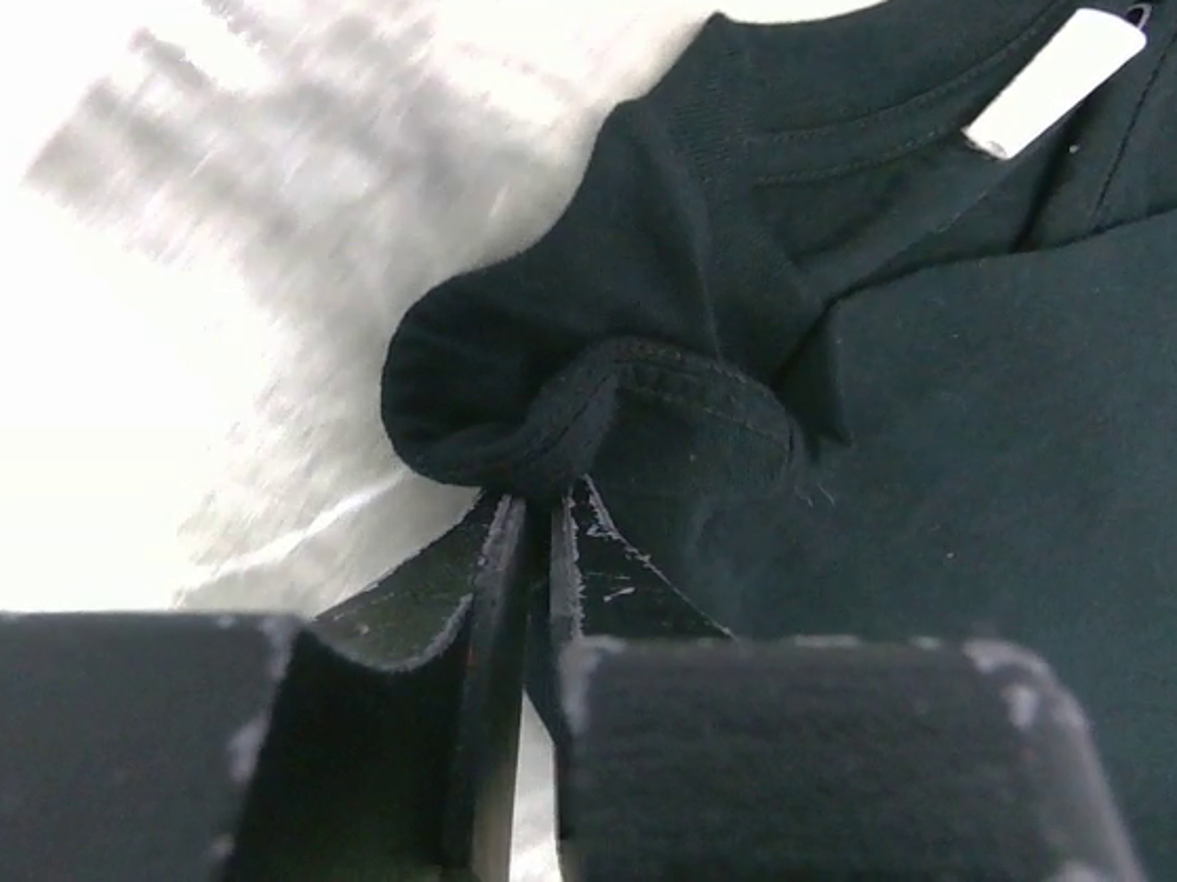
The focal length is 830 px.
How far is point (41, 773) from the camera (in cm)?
3.0
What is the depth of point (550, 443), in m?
0.138
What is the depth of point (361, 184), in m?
0.133
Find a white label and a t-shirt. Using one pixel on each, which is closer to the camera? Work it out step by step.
White label: at (1058, 78), depth ≈ 15.4 cm
T-shirt: at (1003, 422), depth ≈ 18.1 cm
Compare the depths: 15.4 < 18.1
Closer: white label
